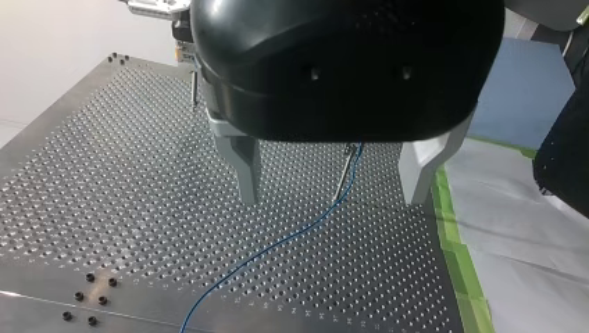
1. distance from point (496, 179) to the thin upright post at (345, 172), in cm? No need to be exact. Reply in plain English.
The vector from point (496, 179) to the thin upright post at (345, 172) has a length of 46 centimeters.
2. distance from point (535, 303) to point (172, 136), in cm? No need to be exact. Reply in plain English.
The vector from point (535, 303) to point (172, 136) has a length of 72 centimeters.
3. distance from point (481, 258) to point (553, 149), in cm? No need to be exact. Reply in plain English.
The vector from point (481, 258) to point (553, 149) has a length of 43 centimeters.
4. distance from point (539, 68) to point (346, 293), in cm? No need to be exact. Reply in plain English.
The vector from point (539, 68) to point (346, 293) has a length of 114 centimeters.
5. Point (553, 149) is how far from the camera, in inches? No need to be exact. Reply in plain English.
Point (553, 149) sits 40 inches from the camera.
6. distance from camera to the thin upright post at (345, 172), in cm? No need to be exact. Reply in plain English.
Seen from the camera, the thin upright post at (345, 172) lies at a depth of 75 centimeters.
